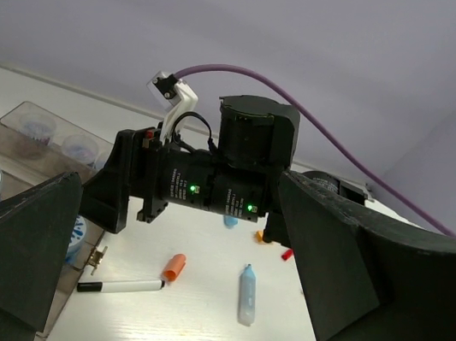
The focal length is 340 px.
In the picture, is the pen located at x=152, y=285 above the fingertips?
no

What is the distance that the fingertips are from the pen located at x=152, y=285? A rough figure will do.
15 in

